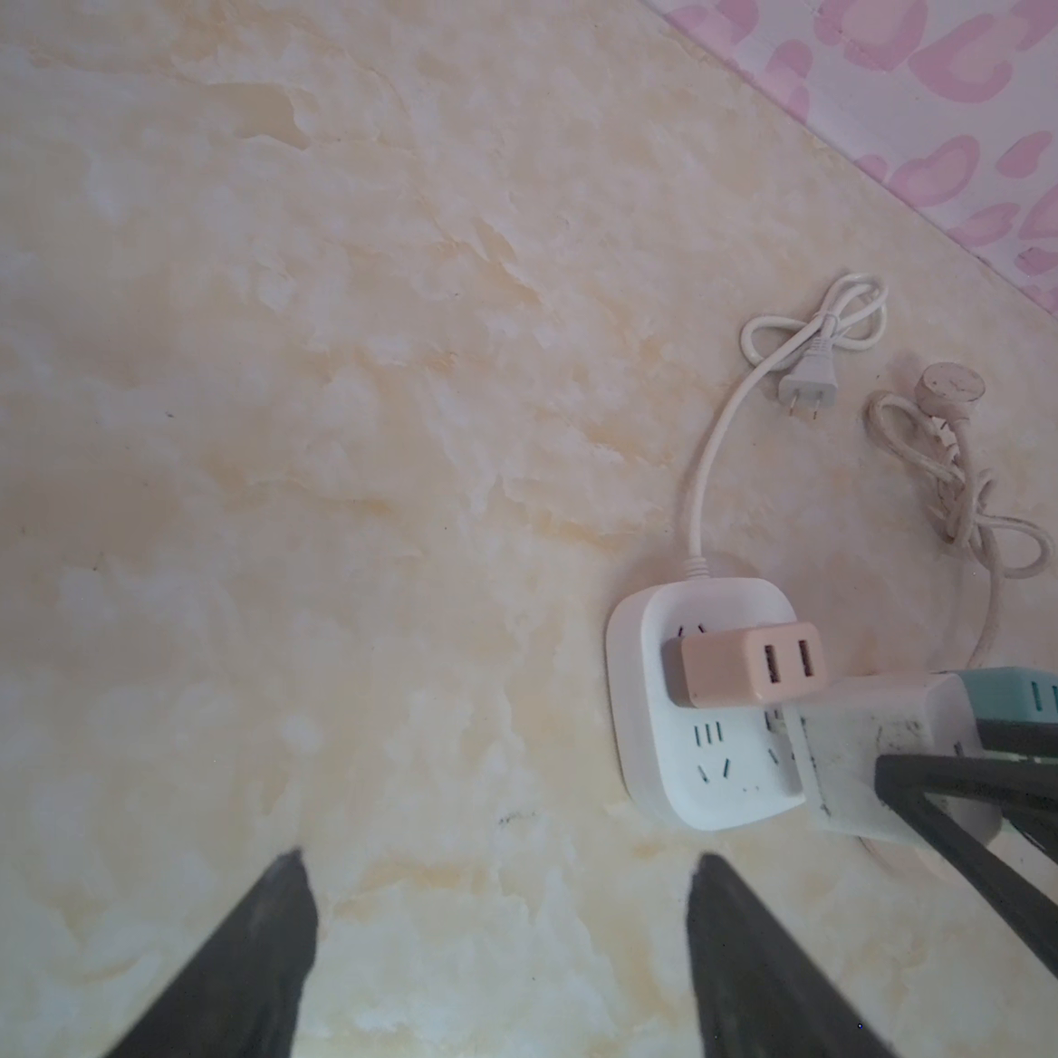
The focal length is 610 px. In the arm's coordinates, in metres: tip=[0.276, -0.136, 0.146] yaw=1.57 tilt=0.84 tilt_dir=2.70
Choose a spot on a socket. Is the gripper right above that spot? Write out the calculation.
Socket: pixel (708, 764)
Where the gripper would land: (319, 800)
Error right in the picture ≈ 0.153 m
Error up in the picture ≈ 0.008 m
Picture right, in the arm's axes = (cos(yaw), sin(yaw)) = (cos(1.57), sin(1.57)) = (0.001, 1.000)
Picture up, in the arm's axes = (-sin(yaw), cos(yaw)) = (-1.000, 0.001)
Move = error right × picture right + error up × picture up = 0.153 × (0.001, 1.000) + 0.008 × (-1.000, 0.001) = (-0.008, 0.153) m
Target = tip + move = (0.276, -0.136) + (-0.008, 0.153) = (0.268, 0.017) m
Distance to move = √((-0.008)² + 0.153²) = 0.153 m
Lined up (within 0.02 m)? 0.153 ≥ 0.02, so no
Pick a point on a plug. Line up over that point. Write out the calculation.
Plug: pixel (756, 666)
Where the gripper would land: (319, 800)
Error right in the picture ≈ 0.137 m
Error up in the picture ≈ 0.042 m
Picture right, in the arm's axes = (cos(yaw), sin(yaw)) = (cos(1.57), sin(1.57)) = (0.001, 1.000)
Picture up, in the arm's axes = (-sin(yaw), cos(yaw)) = (-1.000, 0.001)
Move = error right × picture right + error up × picture up = 0.137 × (0.001, 1.000) + 0.042 × (-1.000, 0.001) = (-0.042, 0.137) m
Target = tip + move = (0.276, -0.136) + (-0.042, 0.137) = (0.234, 0.001) m
Distance to move = √((-0.042)² + 0.137²) = 0.143 m
Lined up to begin with (within 0.02 m)? 0.143 ≥ 0.02, so no
